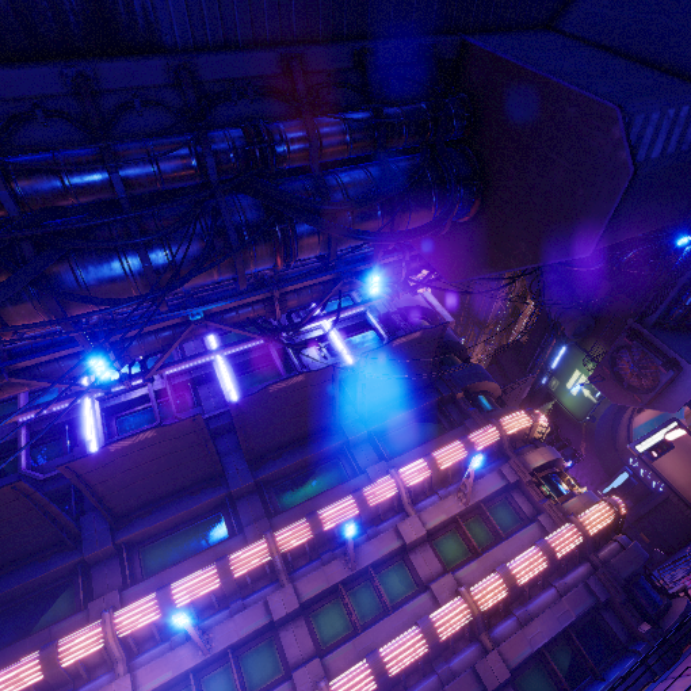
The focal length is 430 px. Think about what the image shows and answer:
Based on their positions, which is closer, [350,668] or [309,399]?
[350,668]

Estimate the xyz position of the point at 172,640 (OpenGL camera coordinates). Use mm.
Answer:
(-5332, -9176, -14347)

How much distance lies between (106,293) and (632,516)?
49978mm

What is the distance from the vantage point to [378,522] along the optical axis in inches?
667

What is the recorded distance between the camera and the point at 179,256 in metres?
7.90

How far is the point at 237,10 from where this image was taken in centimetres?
739

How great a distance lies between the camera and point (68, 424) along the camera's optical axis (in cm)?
1929

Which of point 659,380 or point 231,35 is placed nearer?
point 231,35

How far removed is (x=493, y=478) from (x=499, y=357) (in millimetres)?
40180

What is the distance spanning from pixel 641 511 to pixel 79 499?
1809 inches

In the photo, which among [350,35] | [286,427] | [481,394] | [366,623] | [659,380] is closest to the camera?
[350,35]

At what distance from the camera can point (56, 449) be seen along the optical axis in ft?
62.6

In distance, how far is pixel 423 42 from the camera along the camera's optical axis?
873 centimetres

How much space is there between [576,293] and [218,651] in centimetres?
3805

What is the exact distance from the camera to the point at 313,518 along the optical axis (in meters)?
16.0

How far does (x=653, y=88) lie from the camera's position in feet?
24.3

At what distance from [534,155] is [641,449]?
29139 mm

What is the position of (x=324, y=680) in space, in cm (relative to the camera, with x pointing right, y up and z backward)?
(-55, -966, -1303)

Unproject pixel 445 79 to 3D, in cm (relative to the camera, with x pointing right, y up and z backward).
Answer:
(231, 614, -960)

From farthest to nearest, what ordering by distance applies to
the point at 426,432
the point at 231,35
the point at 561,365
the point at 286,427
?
1. the point at 561,365
2. the point at 426,432
3. the point at 286,427
4. the point at 231,35

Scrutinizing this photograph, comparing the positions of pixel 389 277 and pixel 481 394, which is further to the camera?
pixel 481 394

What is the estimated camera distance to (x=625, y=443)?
4522cm

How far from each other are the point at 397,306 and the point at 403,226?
564 inches
